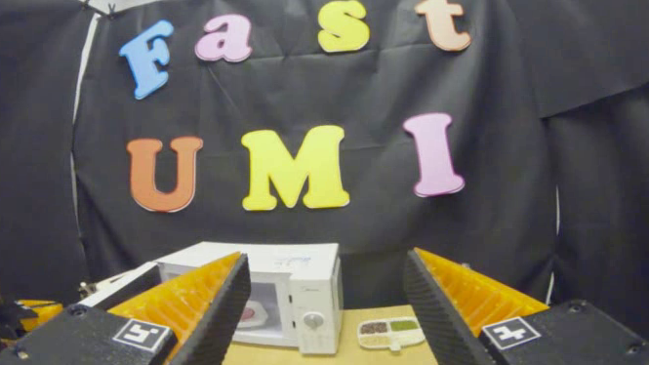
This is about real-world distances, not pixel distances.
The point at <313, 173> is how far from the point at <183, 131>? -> Around 19.3in.
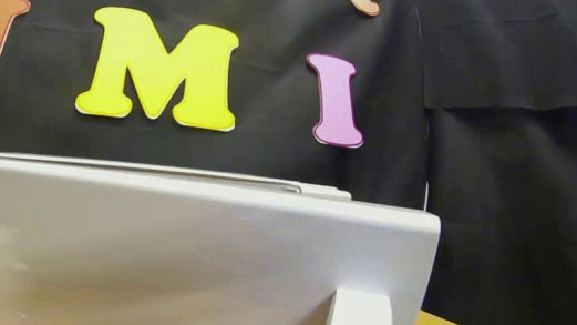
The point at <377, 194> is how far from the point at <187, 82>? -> Around 23.5in.
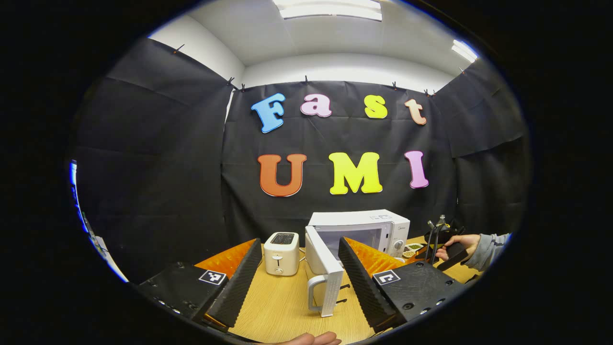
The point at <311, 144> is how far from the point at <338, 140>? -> Around 7.1in.
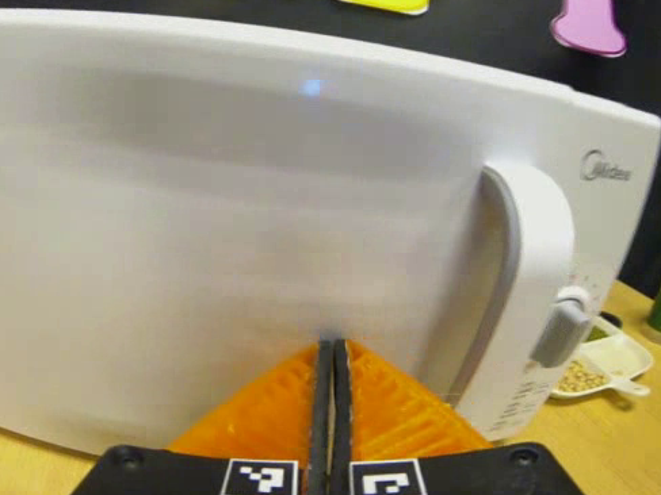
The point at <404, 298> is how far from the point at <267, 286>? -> Around 1.8in.
